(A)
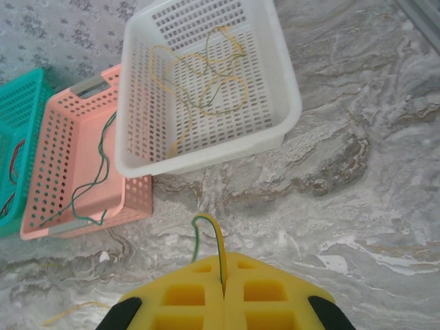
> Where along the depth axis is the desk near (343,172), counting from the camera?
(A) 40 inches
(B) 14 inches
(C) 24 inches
(B) 14 inches
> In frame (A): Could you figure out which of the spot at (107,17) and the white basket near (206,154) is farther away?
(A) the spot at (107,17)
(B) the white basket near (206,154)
(A) the spot at (107,17)
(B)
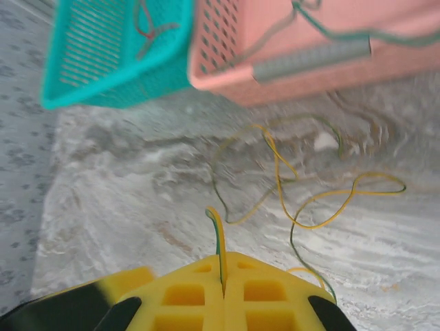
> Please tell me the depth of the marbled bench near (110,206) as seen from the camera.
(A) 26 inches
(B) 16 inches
(B) 16 inches
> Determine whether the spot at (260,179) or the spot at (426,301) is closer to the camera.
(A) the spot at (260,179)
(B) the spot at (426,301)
(B) the spot at (426,301)
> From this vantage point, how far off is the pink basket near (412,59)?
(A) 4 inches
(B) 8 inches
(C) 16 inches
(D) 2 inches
(B) 8 inches
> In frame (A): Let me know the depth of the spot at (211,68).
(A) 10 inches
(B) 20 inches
(B) 20 inches
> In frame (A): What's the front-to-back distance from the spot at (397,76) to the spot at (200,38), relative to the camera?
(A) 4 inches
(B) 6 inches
(B) 6 inches
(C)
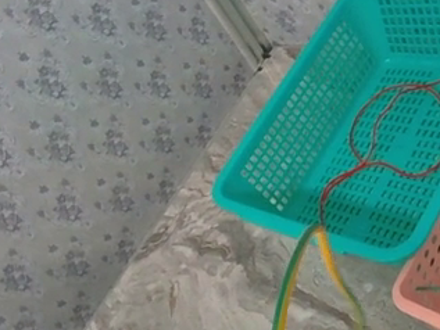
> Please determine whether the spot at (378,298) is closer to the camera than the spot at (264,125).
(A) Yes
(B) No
(A) Yes
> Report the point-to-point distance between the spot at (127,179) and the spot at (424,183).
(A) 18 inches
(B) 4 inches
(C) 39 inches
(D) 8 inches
(A) 18 inches
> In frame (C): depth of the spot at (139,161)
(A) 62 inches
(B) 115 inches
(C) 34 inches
(C) 34 inches
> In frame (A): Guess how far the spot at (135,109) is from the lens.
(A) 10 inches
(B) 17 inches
(B) 17 inches
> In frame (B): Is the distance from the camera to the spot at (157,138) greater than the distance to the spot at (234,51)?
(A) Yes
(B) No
(A) Yes
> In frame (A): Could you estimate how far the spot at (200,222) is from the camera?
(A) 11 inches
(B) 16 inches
(B) 16 inches
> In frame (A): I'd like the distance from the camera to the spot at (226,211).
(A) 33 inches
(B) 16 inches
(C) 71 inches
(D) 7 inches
(B) 16 inches
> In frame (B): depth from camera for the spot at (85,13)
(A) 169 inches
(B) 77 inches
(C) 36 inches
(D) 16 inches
(D) 16 inches
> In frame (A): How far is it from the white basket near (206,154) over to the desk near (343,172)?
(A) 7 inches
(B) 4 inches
(A) 7 inches
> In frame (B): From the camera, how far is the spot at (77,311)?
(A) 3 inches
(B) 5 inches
(B) 5 inches
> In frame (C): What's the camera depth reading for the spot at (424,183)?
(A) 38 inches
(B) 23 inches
(B) 23 inches
